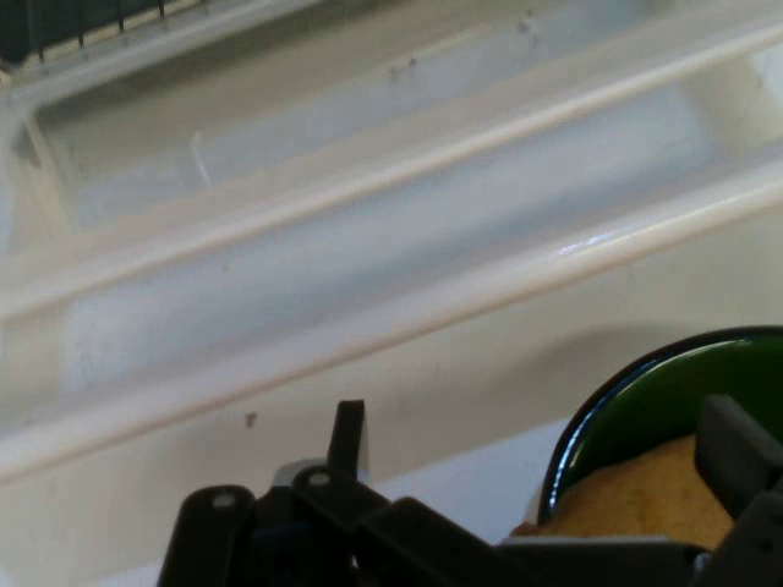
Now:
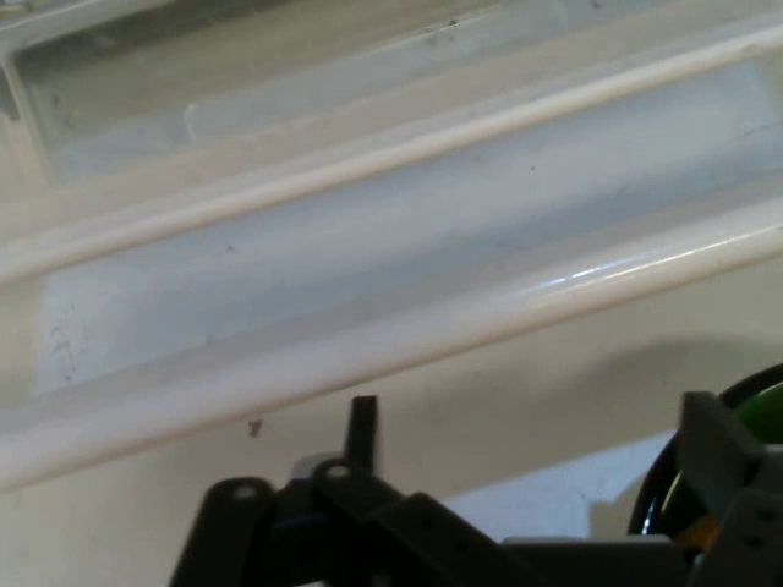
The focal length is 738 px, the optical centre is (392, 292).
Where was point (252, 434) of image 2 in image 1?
[248, 425]
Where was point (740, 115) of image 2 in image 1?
[663, 132]
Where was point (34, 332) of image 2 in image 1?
[62, 348]
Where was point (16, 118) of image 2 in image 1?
[38, 165]
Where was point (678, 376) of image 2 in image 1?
[607, 360]
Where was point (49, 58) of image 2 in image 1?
[65, 111]
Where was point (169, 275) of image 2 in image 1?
[174, 294]
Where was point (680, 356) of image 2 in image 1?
[609, 343]
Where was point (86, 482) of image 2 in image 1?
[109, 473]
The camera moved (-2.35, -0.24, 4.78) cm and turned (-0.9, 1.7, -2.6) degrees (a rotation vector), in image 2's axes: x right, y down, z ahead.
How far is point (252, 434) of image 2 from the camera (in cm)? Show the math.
In image 1: (248, 425)
Lens distortion: small
Corrected for the turn = (248, 425) rotated by (0.9, -1.7, 2.6) degrees = (220, 407)
Shift in x = 220 − 252 = -32 px
Pixels from centre = 220 − 392 = -172 px
Depth = (focal length × move right − pixels from centre × move ahead) / shift = (738 × (-2.35) − (-172) × 4.78) / (-32) = (-1734.3 − (-822.16)) / (-32) = -912.14 / (-32) = 28.5 cm
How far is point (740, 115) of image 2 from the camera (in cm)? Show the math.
In image 1: (663, 132)
Lens distortion: small
Corrected for the turn = (663, 132) rotated by (0.9, -1.7, 2.6) degrees = (646, 133)
Shift in x = 646 − 740 = -94 px
Pixels from centre = 646 − 392 = 254 px
Depth = (focal length × move right − pixels from centre × move ahead) / shift = (738 × (-2.35) − 254 × 4.78) / (-94) = (-1734.3 − 1214.12) / (-94) = -2948.42 / (-94) = 31.4 cm
